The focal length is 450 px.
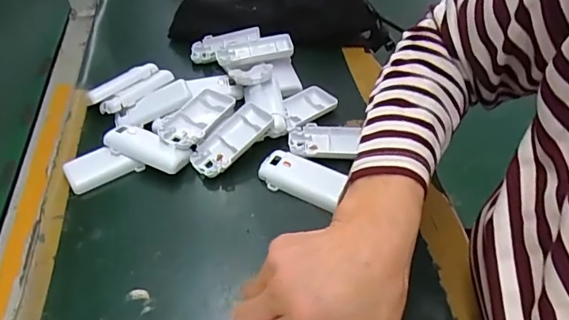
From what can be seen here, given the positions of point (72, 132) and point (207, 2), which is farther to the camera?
point (207, 2)

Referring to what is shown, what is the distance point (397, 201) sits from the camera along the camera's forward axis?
0.284m

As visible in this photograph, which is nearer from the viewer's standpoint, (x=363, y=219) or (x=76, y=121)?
(x=363, y=219)

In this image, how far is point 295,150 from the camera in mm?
482

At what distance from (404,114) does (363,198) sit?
78 mm

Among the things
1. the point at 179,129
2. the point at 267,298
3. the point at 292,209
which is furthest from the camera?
the point at 179,129

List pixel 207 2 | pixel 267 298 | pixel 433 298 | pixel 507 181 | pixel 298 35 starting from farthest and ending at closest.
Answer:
pixel 298 35 → pixel 207 2 → pixel 433 298 → pixel 507 181 → pixel 267 298

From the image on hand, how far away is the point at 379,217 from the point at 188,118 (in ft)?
0.976

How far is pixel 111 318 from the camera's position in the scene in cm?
35.5

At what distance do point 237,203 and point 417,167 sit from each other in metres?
0.203

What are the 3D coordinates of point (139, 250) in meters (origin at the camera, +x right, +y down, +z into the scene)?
(-0.135, 0.084, 0.404)

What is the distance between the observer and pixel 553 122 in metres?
0.281

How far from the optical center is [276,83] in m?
0.560

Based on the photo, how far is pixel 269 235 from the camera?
420mm

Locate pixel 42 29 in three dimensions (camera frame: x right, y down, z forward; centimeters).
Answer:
(-54.5, -29.3, 99.3)

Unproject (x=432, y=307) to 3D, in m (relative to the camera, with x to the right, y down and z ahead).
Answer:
(0.118, 0.119, 0.369)

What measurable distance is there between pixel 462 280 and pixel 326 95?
0.869ft

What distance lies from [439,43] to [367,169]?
12.4 centimetres

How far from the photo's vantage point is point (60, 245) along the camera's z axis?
1.335 feet

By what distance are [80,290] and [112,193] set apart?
0.373ft

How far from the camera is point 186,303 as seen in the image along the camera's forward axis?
369 millimetres

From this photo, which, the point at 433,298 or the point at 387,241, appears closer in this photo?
the point at 387,241

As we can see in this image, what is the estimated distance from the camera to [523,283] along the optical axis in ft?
0.891
